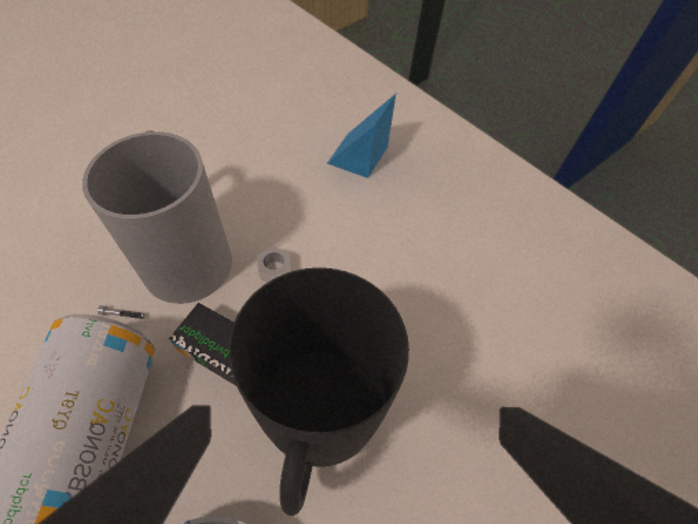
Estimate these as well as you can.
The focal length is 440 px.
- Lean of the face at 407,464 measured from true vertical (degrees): 90
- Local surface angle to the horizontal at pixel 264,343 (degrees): 88
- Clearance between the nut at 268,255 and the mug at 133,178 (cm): 2.3
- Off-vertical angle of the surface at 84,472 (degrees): 33
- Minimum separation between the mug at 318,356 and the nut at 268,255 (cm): 6.3
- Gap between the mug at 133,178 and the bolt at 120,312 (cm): 1.6
